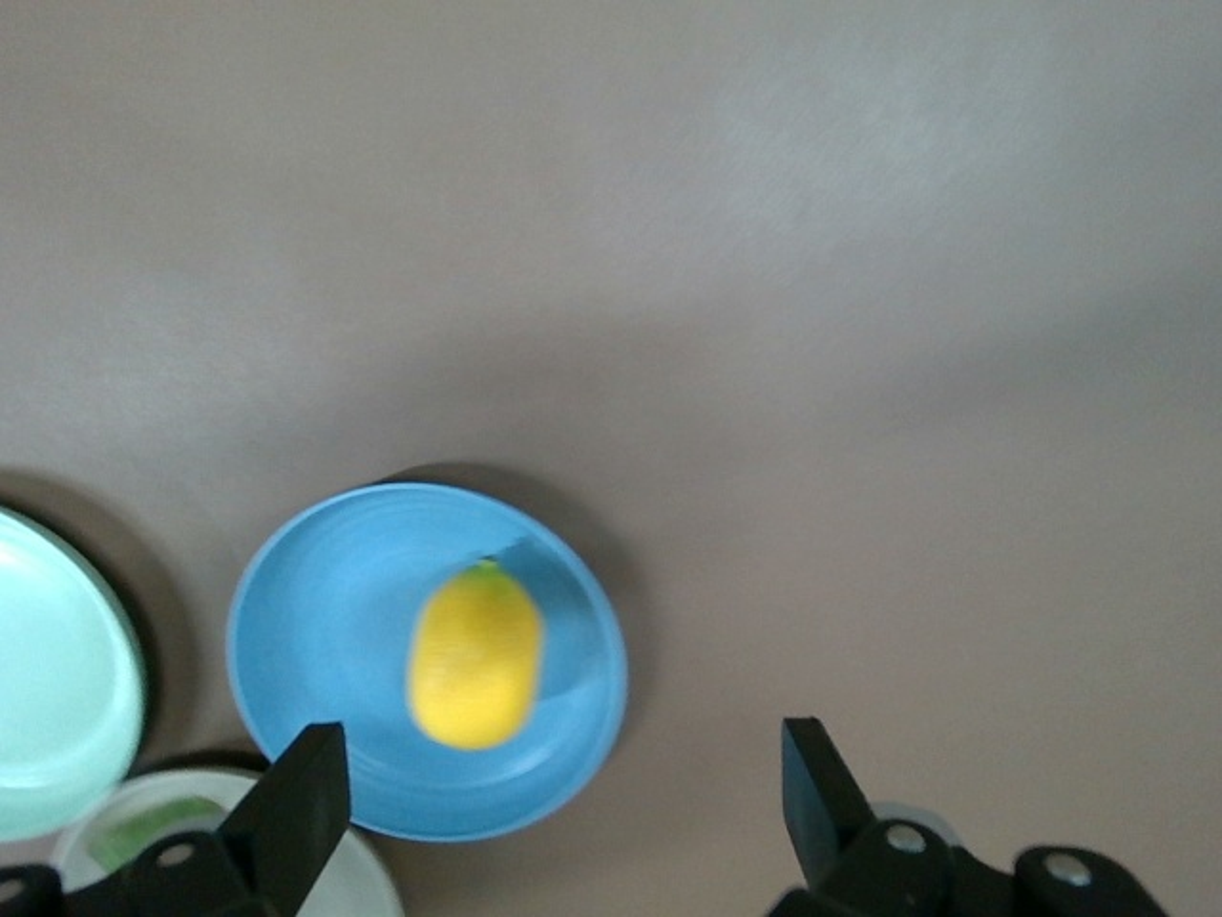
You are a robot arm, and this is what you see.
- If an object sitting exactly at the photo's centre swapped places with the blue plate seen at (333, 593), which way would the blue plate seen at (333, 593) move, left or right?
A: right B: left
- A
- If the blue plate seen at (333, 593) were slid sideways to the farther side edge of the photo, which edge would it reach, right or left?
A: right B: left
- A
